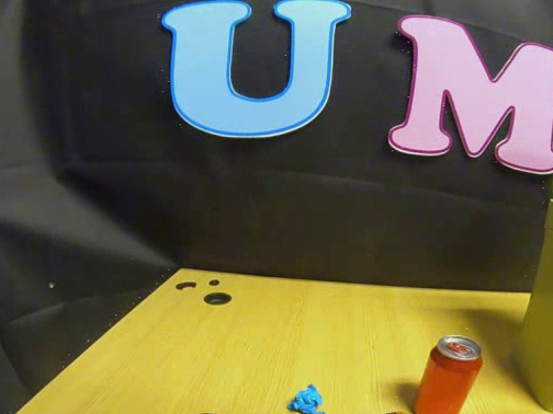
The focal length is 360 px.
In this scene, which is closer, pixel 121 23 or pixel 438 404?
pixel 438 404

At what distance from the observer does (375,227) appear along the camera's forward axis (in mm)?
667

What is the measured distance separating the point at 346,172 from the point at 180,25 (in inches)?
17.78

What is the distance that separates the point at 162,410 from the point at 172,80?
60.8 centimetres

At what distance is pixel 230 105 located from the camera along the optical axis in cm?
61.3

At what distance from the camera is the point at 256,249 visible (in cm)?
73.3

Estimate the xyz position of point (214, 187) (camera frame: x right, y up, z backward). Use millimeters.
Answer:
(-122, 45, -687)

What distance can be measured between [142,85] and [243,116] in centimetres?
21.9

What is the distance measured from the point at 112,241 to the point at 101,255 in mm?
47

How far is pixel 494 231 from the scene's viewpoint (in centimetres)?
61.9

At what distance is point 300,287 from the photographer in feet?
2.346

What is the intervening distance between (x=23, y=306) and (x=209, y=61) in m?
0.688

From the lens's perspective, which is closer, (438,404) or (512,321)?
(438,404)

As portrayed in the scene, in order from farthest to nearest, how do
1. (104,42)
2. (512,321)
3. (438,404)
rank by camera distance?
(104,42), (512,321), (438,404)

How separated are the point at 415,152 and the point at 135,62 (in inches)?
22.13

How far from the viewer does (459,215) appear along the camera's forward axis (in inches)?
24.53

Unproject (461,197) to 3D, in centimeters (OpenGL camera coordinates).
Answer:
(35.0, 3.2, -60.7)

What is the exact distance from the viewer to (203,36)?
22.59 inches

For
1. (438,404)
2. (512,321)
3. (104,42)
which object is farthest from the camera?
(104,42)

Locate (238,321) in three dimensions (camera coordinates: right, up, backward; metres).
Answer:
(-0.067, -0.219, -0.566)

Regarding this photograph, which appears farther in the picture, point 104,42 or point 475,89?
point 104,42

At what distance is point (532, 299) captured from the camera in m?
0.397

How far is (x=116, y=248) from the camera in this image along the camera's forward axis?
2.436 ft
